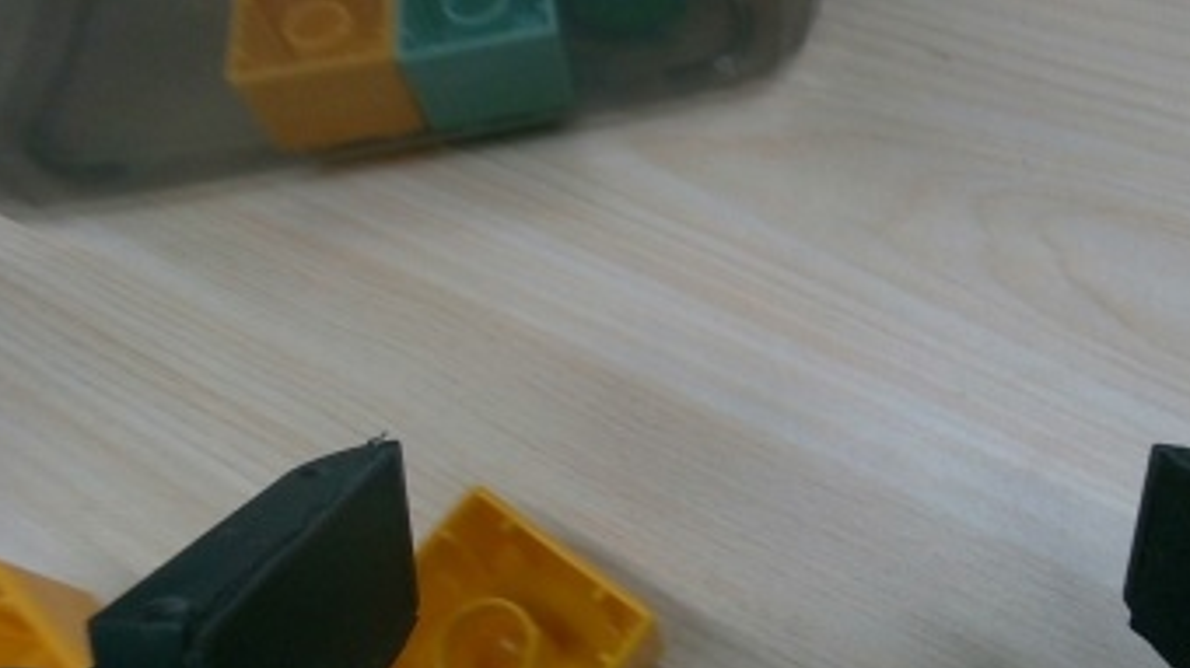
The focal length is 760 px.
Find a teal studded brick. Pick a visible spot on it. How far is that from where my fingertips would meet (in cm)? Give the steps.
Where the fingertips would meet: at (758, 473), depth ~ 11.2 cm
Teal studded brick: at (481, 54), depth ~ 14.8 cm
Forward = object depth - fingertip depth = 14.8 - 11.2 = 3.6 cm
Right of the fingertips ~ -5.1 cm
Down from the fingertips ~ -7.9 cm
Straight-line distance = sqrt(forward**2 + right**2 + down**2) = sqrt(3.6**2 + (-5.1)**2 + (-7.9)**2) = 10.1 cm
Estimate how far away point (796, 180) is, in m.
0.162
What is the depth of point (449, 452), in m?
0.133
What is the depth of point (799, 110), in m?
0.172
